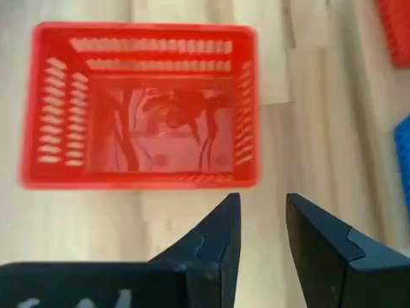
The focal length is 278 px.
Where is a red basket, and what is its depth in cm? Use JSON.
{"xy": [140, 111], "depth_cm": 23.6}
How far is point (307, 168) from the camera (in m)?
0.24
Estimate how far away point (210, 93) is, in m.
0.24
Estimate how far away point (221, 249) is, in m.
0.06
